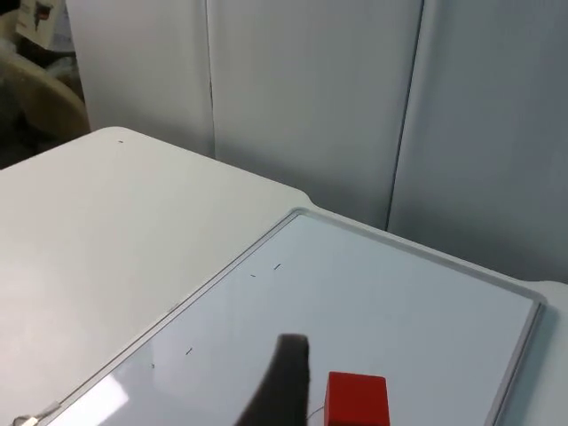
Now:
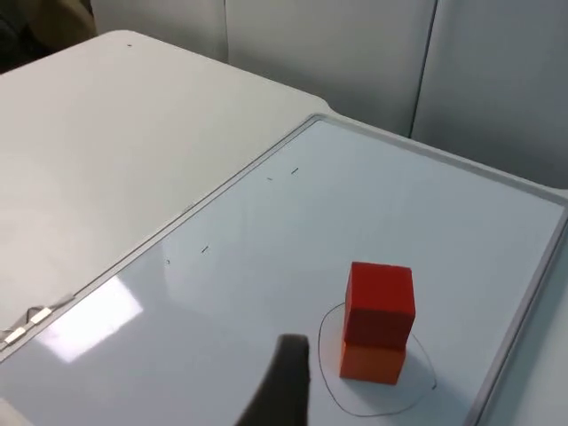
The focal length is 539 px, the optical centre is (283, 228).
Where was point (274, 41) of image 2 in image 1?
[258, 138]
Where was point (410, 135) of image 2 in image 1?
[387, 225]
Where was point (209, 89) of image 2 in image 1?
[196, 184]
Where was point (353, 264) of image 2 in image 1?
[331, 373]
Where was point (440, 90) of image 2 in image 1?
[413, 185]
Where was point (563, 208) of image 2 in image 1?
[532, 301]
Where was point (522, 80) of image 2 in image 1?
[487, 179]
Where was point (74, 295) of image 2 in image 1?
[59, 404]
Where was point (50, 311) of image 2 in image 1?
[36, 420]
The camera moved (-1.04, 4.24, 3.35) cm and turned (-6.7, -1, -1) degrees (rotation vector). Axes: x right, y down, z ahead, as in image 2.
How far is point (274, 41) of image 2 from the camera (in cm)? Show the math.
Match in image 1: (258, 138)
Lens distortion: small
Corrected for the turn = (258, 138) rotated by (6.7, 1, 1) degrees = (269, 71)
Parallax in y = 71 − 41 = 30 px
Pixels from centre = 71 − 228 = -157 px
Depth = (focal length × move down − pixels from centre × move ahead) ÷ parallax = (539 × 4.24 − (-157) × 3.35) ÷ 30 = (2285.36 − (-525.95)) ÷ 30 = 2811.31 ÷ 30 = 93.7 cm
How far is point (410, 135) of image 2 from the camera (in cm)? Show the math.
Match in image 1: (387, 225)
Lens distortion: small
Corrected for the turn = (387, 225) rotated by (6.7, 1, 1) degrees = (398, 163)
Parallax in y = 163 − 135 = 28 px
Pixels from centre = 163 − 228 = -65 px
Depth = (focal length × move down − pixels from centre × move ahead) ÷ parallax = (539 × 4.24 − (-65) × 3.35) ÷ 28 = (2285.36 − (-217.75)) ÷ 28 = 2503.11 ÷ 28 = 89.4 cm
